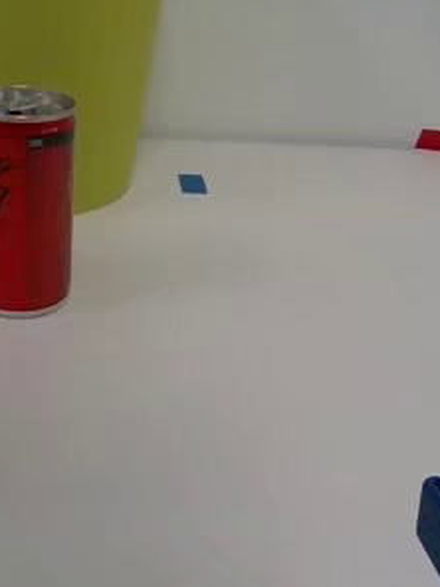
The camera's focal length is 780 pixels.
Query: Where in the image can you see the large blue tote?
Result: large blue tote not found
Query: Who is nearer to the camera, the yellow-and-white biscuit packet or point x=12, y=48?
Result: can't see any yellow-and-white biscuit packet
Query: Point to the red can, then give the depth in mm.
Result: x=20, y=201, 351 mm
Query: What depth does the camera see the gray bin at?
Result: no gray bin in view
